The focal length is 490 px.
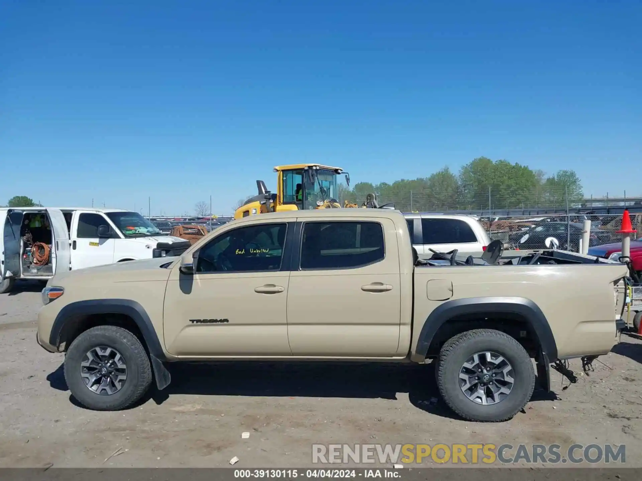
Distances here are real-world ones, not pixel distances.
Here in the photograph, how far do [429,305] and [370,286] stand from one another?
0.54 metres

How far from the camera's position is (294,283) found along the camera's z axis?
4477mm

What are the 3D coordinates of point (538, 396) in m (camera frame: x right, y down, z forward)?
(2.23, 1.60, 5.06)

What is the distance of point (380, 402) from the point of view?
4922 mm

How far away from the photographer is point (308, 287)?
4.45 m

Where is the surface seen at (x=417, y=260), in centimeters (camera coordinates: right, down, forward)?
(94, 20, 483)

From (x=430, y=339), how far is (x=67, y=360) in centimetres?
344

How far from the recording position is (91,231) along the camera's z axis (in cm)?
1159

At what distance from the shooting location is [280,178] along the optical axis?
47.2 ft

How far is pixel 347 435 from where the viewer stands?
4203mm

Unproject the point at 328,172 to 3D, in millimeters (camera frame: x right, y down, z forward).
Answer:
(239, -2071, 15055)

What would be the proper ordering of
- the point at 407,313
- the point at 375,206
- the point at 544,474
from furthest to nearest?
the point at 375,206 > the point at 407,313 > the point at 544,474

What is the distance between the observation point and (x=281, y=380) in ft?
18.3

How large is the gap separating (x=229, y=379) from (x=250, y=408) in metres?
0.92

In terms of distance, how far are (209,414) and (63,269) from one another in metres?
8.37

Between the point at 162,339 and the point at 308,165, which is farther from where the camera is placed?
the point at 308,165

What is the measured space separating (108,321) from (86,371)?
509mm

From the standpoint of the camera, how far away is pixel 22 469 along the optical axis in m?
3.72

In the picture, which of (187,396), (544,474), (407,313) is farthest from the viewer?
(187,396)

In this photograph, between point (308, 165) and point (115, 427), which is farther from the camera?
point (308, 165)

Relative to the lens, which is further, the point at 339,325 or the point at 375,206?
the point at 375,206

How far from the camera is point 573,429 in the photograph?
4309 mm

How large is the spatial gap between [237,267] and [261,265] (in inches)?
9.3
